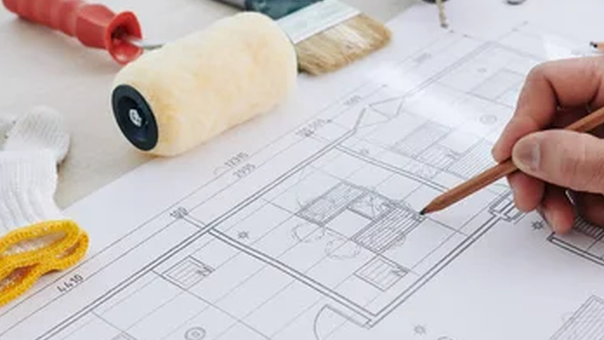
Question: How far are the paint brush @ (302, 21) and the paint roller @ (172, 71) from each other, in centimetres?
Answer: My estimate is 15.3 cm.

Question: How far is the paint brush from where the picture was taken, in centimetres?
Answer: I'd say 100.6 cm.

